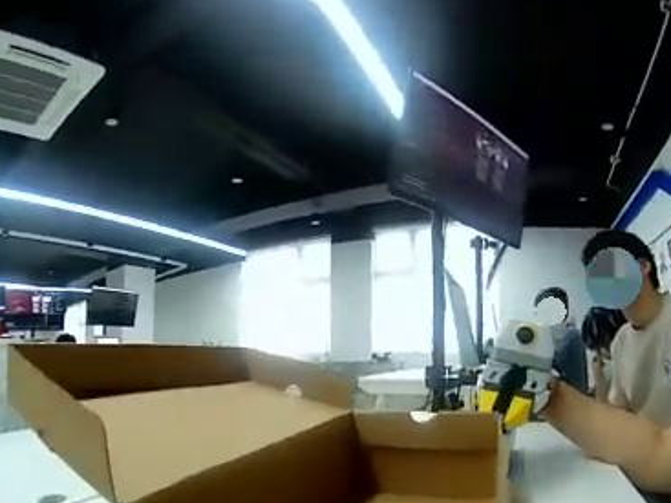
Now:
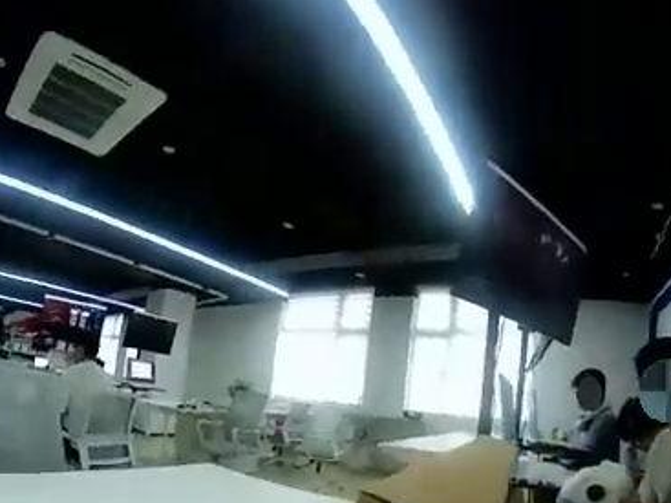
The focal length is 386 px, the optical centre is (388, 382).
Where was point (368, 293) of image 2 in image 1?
[325, 241]
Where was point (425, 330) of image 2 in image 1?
[385, 271]
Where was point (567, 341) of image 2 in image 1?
[516, 243]
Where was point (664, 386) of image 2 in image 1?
[612, 274]
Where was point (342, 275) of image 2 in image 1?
[297, 226]
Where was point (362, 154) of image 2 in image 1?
[304, 101]
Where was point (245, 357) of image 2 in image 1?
[211, 321]
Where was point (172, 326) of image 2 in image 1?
[134, 297]
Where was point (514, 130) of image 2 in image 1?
[454, 63]
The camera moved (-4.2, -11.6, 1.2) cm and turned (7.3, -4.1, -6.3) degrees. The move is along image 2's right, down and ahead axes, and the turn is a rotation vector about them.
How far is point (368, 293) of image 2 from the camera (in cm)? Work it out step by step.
Same point in image 1: (325, 241)
Lens distortion: too large to triangulate
Depth by eye ≈ 528.5 cm
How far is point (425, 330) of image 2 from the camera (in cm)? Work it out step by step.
Same point in image 1: (385, 271)
Lens distortion: small
With the camera's turn undone = (385, 271) rotated by (-7.3, 4.1, 6.3) degrees = (422, 324)
Parallax in y = 324 − 330 = -6 px, too small to triangulate
Depth by eye ≈ 500.5 cm
